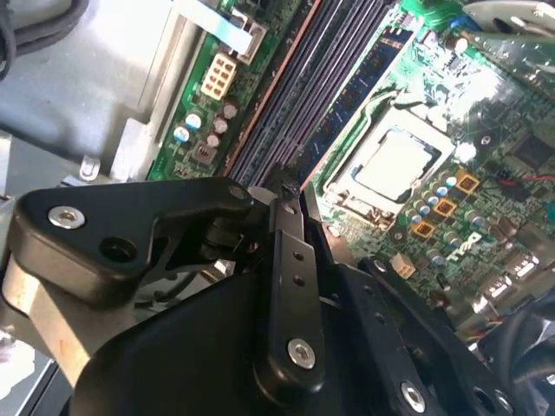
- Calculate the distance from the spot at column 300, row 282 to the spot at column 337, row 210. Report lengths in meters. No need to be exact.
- around 0.13m
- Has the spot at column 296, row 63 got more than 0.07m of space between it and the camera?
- yes
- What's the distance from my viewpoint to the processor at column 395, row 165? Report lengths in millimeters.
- around 191mm
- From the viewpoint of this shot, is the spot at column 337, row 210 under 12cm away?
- no
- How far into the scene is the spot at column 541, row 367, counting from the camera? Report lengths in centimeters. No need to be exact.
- around 17cm
